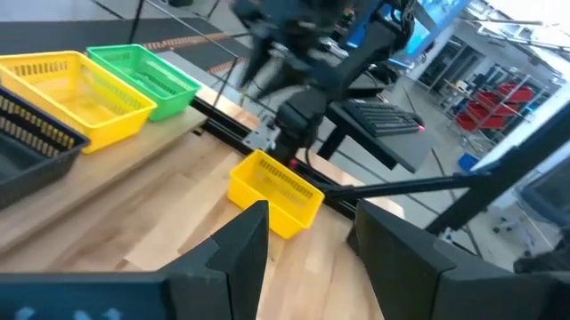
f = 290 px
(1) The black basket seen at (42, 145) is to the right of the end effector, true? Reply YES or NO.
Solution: NO.
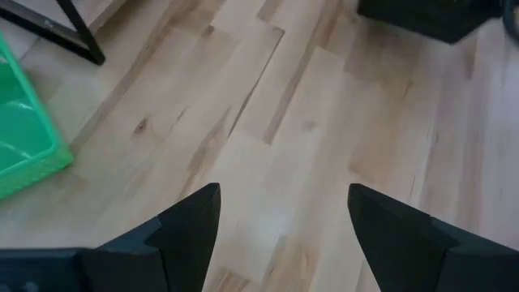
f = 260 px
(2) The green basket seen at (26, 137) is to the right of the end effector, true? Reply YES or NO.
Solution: NO.
